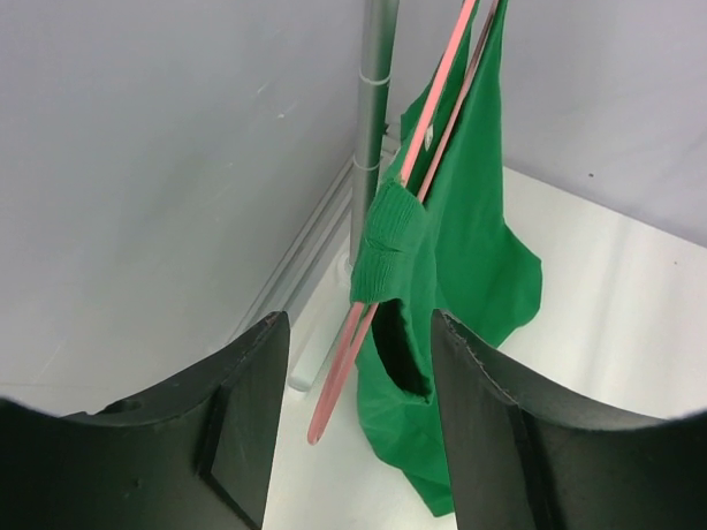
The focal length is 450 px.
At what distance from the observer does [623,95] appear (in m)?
0.530

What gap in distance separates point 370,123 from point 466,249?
251mm

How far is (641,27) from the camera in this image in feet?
1.514

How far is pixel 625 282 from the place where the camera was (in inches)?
24.52

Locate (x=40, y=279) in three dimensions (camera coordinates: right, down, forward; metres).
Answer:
(-0.205, 0.009, 0.292)

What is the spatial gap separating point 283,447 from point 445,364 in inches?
17.97

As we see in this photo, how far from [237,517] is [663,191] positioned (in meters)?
0.712

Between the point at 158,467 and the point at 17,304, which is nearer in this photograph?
the point at 158,467

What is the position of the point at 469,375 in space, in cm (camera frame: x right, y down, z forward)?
(2.5, 2.4, 9.7)

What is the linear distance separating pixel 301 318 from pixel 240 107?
0.947ft

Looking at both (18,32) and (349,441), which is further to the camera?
(349,441)

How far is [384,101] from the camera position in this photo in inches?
12.86

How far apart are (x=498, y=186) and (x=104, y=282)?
39.3 cm

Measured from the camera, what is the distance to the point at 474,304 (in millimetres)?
572

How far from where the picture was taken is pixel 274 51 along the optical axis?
1.391 ft

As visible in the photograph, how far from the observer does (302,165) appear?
1.961 ft

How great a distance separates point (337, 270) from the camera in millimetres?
610

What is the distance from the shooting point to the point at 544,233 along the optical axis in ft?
2.156

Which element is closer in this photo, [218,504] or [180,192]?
[218,504]

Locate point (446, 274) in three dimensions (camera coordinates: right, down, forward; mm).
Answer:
(110, 11, 536)

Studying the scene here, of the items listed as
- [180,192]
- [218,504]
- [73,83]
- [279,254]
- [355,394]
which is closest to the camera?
[218,504]

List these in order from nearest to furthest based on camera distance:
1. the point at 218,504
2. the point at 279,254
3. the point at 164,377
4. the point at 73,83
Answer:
the point at 218,504 → the point at 73,83 → the point at 164,377 → the point at 279,254

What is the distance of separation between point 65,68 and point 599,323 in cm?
63.1
